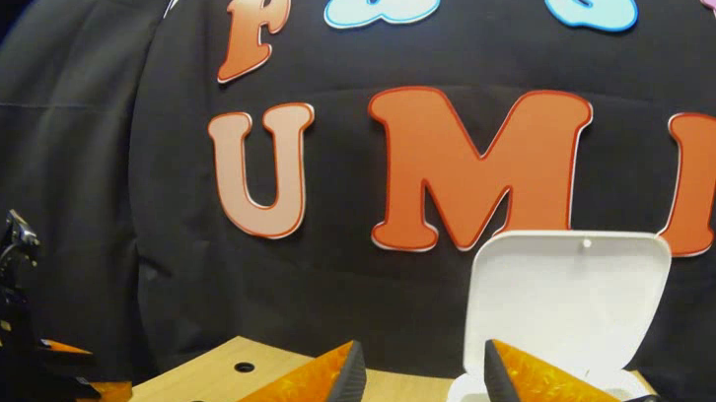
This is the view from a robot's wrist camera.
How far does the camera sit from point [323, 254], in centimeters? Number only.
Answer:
60.0
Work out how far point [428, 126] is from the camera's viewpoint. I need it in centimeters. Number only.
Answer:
46.2
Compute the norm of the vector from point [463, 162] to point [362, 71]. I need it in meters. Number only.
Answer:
0.242
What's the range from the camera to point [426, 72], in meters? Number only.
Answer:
0.451
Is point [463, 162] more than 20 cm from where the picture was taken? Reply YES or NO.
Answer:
YES.
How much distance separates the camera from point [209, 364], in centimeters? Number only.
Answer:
63.1
